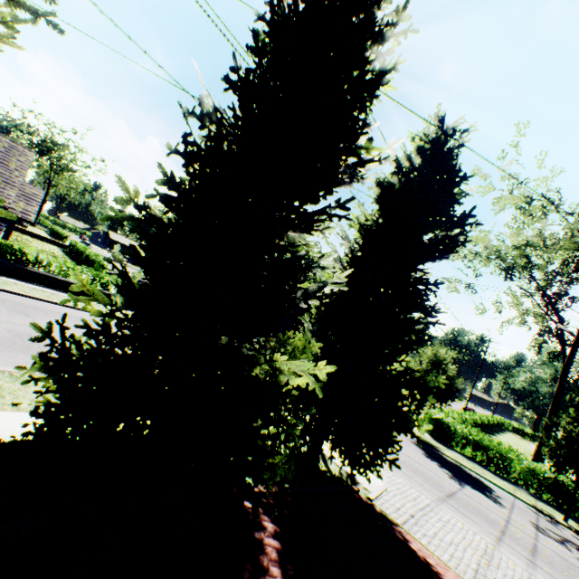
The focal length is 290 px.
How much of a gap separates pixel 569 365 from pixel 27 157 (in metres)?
41.0

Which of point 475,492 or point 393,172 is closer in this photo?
point 393,172

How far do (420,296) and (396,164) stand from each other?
14.0 ft

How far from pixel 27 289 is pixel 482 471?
2770 centimetres

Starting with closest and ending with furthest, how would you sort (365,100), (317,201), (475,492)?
(317,201), (365,100), (475,492)

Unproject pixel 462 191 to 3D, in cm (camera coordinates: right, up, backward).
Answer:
(546, 309, -912)

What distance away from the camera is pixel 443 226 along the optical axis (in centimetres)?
902

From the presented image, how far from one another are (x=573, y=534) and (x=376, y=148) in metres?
20.2

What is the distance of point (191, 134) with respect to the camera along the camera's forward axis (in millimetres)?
4766

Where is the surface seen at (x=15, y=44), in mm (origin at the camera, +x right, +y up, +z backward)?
(-3392, 3033, -3588)

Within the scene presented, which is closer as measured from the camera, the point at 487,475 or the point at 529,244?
the point at 487,475

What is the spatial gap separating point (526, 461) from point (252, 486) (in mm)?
22084

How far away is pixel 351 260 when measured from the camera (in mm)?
9758

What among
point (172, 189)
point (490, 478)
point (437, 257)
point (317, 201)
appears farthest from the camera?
point (490, 478)

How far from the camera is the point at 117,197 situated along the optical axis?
14.0 feet

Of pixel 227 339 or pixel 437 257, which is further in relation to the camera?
pixel 437 257

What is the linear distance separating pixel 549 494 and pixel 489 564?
1401 centimetres

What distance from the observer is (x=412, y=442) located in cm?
1777

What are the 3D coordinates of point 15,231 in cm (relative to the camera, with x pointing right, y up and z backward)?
(-3746, 799, -3962)

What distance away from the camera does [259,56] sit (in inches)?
175

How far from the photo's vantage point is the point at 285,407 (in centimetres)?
434

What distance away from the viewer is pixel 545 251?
19812 millimetres

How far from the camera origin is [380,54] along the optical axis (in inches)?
207
